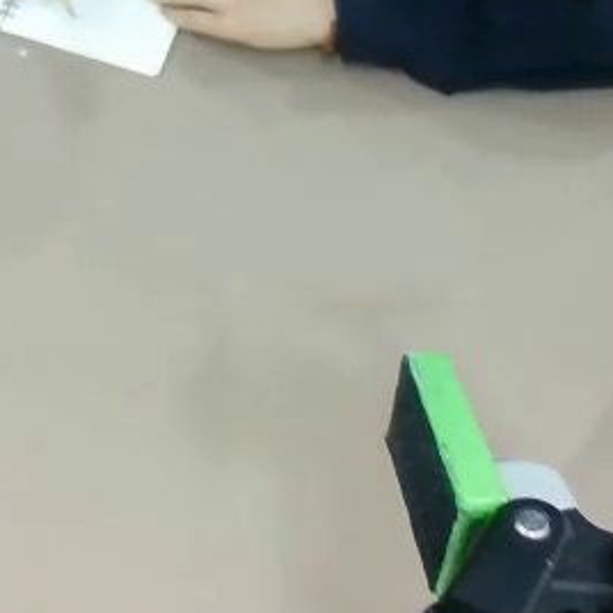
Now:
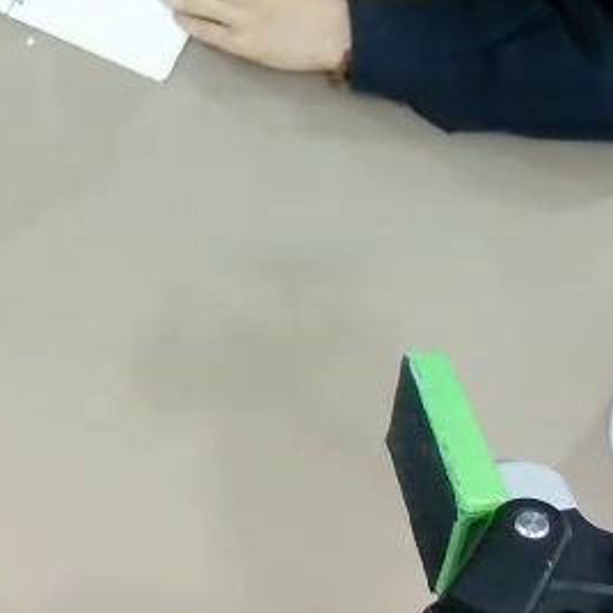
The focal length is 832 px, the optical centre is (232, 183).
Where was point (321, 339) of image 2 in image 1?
[337, 317]
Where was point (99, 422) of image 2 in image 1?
[120, 422]
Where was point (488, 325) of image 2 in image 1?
[508, 286]
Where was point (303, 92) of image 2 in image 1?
[296, 70]
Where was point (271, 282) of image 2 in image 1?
[281, 264]
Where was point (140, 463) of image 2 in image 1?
[165, 461]
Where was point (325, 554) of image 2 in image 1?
[363, 539]
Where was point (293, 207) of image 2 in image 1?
[297, 185]
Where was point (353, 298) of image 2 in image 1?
[366, 271]
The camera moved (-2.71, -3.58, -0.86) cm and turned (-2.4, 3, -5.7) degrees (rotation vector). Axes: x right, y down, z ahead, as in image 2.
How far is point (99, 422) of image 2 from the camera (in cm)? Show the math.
Same point in image 1: (120, 422)
Lens distortion: too large to triangulate
Depth ≈ 55.7 cm
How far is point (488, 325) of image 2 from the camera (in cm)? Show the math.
Same point in image 1: (508, 286)
Lens distortion: too large to triangulate
Depth ≈ 54.5 cm
